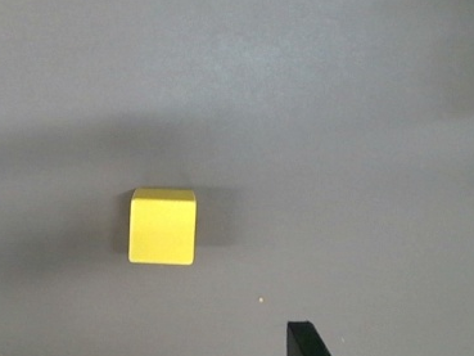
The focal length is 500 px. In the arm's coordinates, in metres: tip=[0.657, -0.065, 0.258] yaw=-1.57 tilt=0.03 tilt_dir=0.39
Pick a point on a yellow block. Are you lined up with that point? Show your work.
Yellow block: pixel (163, 213)
Spot straight below the gripper: (160, 205)
Offset right in the picture ≈ 0.002 m
Offset up in the picture ≈ -0.006 m
Picture right, in the arm's axes = (cos(yaw), sin(yaw)) = (cos(-1.57), sin(-1.57)) = (0.001, -1.000)
Picture up, in the arm's axes = (-sin(yaw), cos(yaw)) = (1.000, 0.001)
Move = offset right × picture right + offset up × picture up = 0.002 × (0.001, -1.000) + (-0.006) × (1.000, 0.001) = (-0.006, -0.002) m
Goal = tip + move = (0.657, -0.065) + (-0.006, -0.002) = (0.651, -0.067) m
Distance to move = √((-0.006)² + (-0.002)²) = 0.006 m
Lined up (within 0.02 m)? 0.006 < 0.02, so yes
